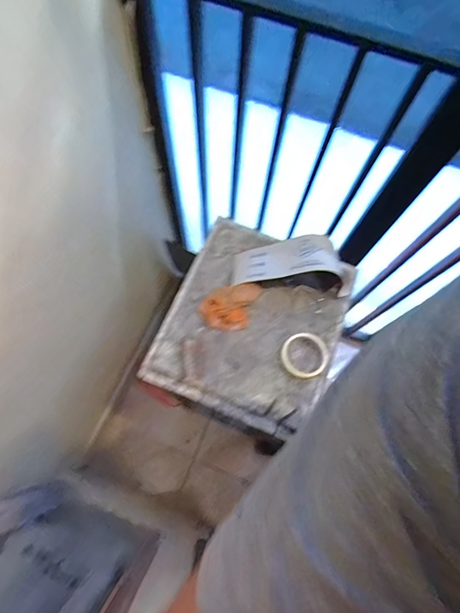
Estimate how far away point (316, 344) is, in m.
0.731
